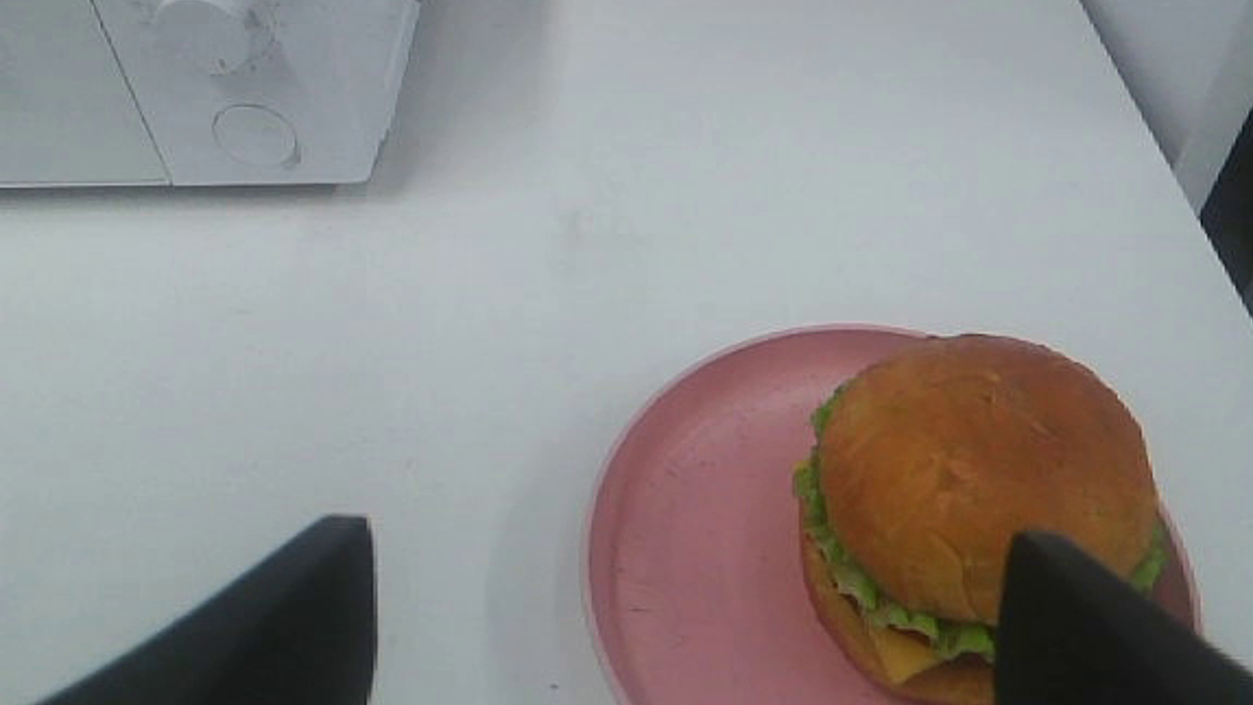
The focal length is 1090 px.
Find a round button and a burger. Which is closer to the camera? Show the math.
Round button: at (254, 136), depth: about 49.7 cm
Burger: at (968, 441), depth: about 31.8 cm
Depths: 31.8 < 49.7
Answer: burger
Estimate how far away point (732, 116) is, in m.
0.586
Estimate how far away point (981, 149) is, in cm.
56.9
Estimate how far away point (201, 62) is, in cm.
45.0
